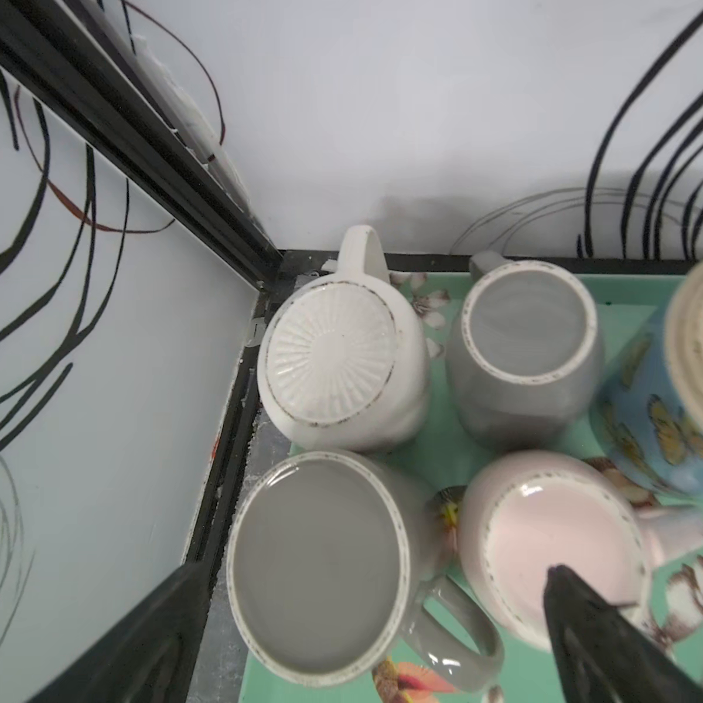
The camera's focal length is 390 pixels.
Q: i need the depth for the grey mug seen at column 314, row 566
Answer in a sentence.
A: I'd estimate 14.5 cm.
Q: i need the depth for the pink mug seen at column 552, row 548
Answer in a sentence.
A: I'd estimate 13.5 cm.
Q: Which way is the grey mug seen at column 314, row 566, left or right of the gripper jaws? Tell me briefly.
A: Looks like left.
